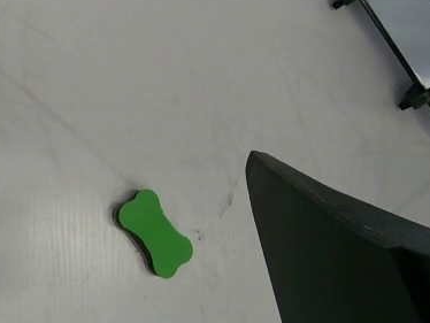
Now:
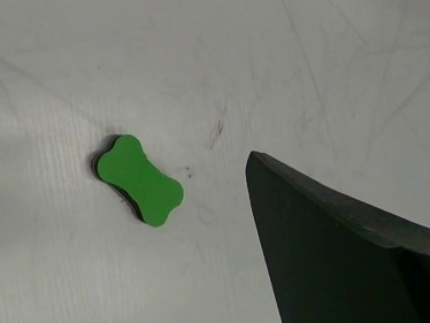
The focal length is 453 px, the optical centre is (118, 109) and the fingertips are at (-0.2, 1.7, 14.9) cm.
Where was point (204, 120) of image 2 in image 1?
[216, 190]
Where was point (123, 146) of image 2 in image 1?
[143, 199]
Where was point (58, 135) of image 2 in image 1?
[87, 181]
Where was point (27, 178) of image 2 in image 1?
[55, 216]
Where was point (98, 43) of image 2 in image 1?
[131, 109]
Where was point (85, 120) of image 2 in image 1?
[113, 173]
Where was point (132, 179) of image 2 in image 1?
[148, 229]
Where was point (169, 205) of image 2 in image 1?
[179, 260]
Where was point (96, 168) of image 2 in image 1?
[117, 215]
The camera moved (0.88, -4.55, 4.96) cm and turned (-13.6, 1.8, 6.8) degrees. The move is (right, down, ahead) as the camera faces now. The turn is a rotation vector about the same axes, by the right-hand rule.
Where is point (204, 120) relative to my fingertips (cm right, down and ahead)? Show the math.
Same point in image 1: (216, 190)
Lens distortion: small
Corrected for the turn = (216, 190) rotated by (13.6, -1.8, -6.8) degrees = (203, 71)
Shift in y = 71 - 120 = -49 px
Pixels from centre = 71 - 109 = -38 px
Depth = (focal length × move down - pixels from centre × move ahead) / shift = (453 × (-4.55) - (-38) × 4.96) / (-49) = (-2061.15 - (-188.48)) / (-49) = -1872.67 / (-49) = 38.2 cm
Right of the camera = (x - centre x) × depth / focal length = (204 - 118) × 38.2 / 453 = 7.3 cm
Down from the camera = (y - centre y) × depth / focal length = (120 - 109) × 38.2 / 453 = 0.9 cm
Offset = (right, down, depth) - fingertips = (7.3, 0.9, 38.2) - (-0.2, 1.7, 14.9) = (7.5, -0.8, 23.3) cm
If I closed now, would that point be between the fingertips? no
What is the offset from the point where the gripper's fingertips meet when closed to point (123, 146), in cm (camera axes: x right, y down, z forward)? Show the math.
Same point in image 1: (143, 199)
Lens distortion: small
Corrected for the turn = (143, 199) rotated by (13.6, -1.8, -6.8) degrees = (132, 88)
Shift in y = 88 - 146 = -58 px
Pixels from centre = 88 - 109 = -21 px
Depth = (focal length × move down - pixels from centre × move ahead) / shift = (453 × (-4.55) - (-21) × 4.96) / (-58) = (-2061.15 - (-104.16)) / (-58) = -1956.99 / (-58) = 33.7 cm
Right of the camera = (x - centre x) × depth / focal length = (123 - 118) × 33.7 / 453 = 0.4 cm
Down from the camera = (y - centre y) × depth / focal length = (146 - 109) × 33.7 / 453 = 2.8 cm
Offset = (right, down, depth) - fingertips = (0.4, 2.8, 33.7) - (-0.2, 1.7, 14.9) = (0.6, 1.1, 18.8) cm
If I closed now, would that point be between the fingertips? no
